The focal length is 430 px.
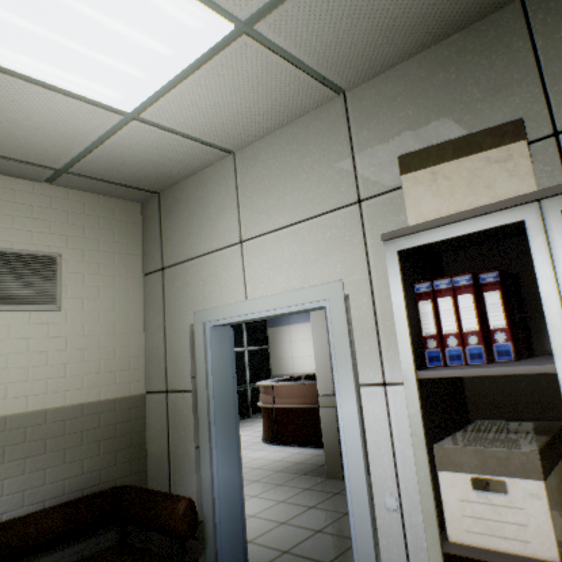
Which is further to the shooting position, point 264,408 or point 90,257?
point 264,408

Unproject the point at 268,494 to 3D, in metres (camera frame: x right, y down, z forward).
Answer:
(-0.14, 2.81, 5.93)

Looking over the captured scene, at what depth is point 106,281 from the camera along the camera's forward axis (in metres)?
3.71

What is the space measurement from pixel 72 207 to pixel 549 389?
3505 mm

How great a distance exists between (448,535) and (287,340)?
12.3 metres

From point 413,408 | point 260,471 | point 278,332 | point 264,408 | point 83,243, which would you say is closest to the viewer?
point 413,408

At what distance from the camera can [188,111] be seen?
2599mm

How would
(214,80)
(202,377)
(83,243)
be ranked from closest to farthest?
(214,80), (202,377), (83,243)

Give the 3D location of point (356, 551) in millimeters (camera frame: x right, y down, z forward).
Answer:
(401, 1393, 2306)

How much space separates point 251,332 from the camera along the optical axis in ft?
45.3

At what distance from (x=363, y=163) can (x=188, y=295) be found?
69.9 inches

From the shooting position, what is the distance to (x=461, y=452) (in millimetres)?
1425

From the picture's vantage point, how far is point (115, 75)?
222cm

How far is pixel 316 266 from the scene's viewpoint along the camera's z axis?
2.60m

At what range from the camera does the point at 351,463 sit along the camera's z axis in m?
2.35

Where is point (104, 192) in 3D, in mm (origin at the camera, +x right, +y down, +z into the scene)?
(-1483, -759, 3752)

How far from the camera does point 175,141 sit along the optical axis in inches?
116

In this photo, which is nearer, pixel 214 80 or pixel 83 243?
pixel 214 80

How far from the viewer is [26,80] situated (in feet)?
7.33

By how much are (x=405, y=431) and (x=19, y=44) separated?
2.55 m

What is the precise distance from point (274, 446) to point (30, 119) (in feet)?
25.3

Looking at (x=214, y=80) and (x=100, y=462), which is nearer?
(x=214, y=80)

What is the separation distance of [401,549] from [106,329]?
2654 mm
